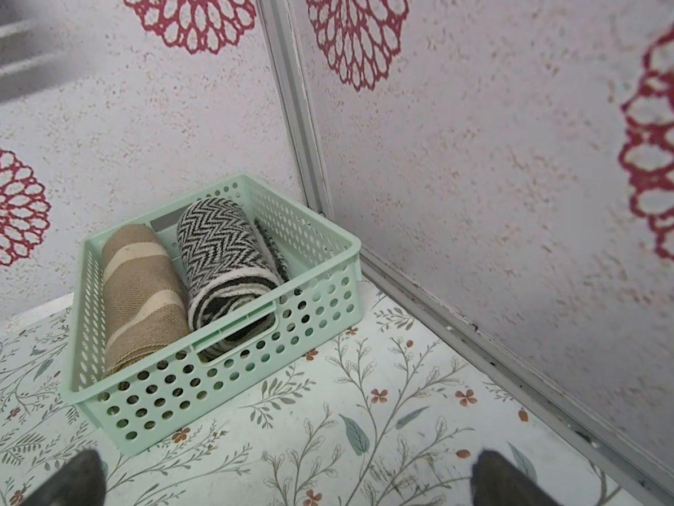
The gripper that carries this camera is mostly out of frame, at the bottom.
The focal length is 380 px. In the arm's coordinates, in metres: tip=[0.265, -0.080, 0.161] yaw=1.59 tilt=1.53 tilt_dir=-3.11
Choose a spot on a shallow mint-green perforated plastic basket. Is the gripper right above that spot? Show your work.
Shallow mint-green perforated plastic basket: pixel (221, 391)
Going straight down, the gripper lands: below the picture
Error right in the picture: about -0.103 m
Error up in the picture: about 0.171 m
Picture right, in the arm's axes = (cos(yaw), sin(yaw)) = (cos(1.59), sin(1.59)) = (-0.019, 1.000)
Picture up, in the arm's axes = (-sin(yaw), cos(yaw)) = (-1.000, -0.019)
Move = error right * picture right + error up * picture up = -0.103 * (-0.019, 1.000) + 0.171 * (-1.000, -0.019) = (-0.169, -0.106) m
New position = tip + move = (0.265, -0.080) + (-0.169, -0.106) = (0.096, -0.186) m
Distance to move = sqrt((-0.169)^2 + (-0.106)^2) = 0.199 m
Lined up (within 0.02 m)? 0.199 >= 0.02, so no
